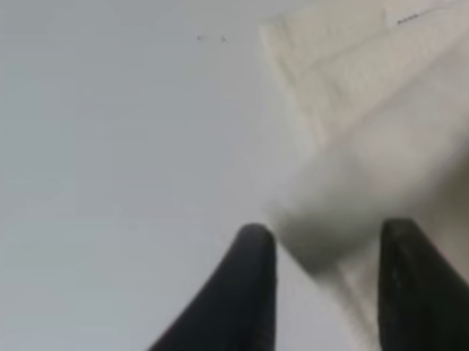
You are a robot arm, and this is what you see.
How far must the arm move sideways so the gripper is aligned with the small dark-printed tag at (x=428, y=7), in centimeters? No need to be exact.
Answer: 4 to the right
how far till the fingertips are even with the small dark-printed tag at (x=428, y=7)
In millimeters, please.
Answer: 111
